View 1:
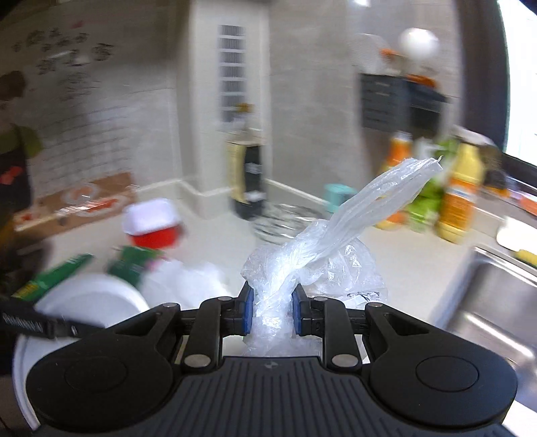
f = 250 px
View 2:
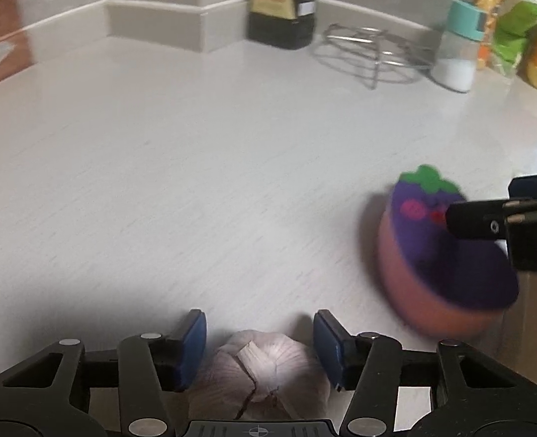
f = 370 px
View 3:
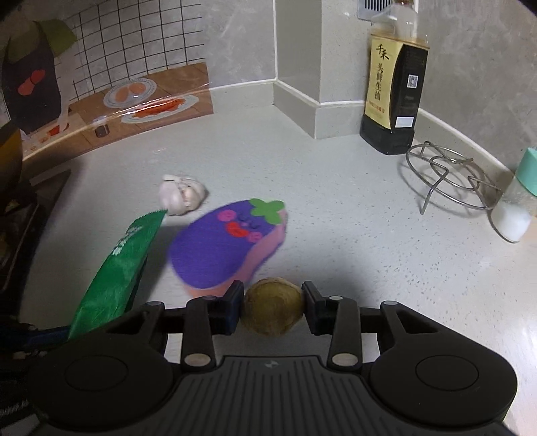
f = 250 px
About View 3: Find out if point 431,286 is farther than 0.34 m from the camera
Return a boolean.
False

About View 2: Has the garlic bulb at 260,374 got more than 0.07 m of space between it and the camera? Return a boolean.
True

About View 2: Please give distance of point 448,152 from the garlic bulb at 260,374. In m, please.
Somewhere around 0.267 m.

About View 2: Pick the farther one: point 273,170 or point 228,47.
I think point 228,47.

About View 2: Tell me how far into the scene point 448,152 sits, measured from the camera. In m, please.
I'd say 0.303 m.

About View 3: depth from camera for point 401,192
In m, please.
I'd estimate 0.286 m.

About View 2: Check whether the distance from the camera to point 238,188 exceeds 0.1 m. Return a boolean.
True

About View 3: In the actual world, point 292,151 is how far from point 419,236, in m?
Around 0.217 m.

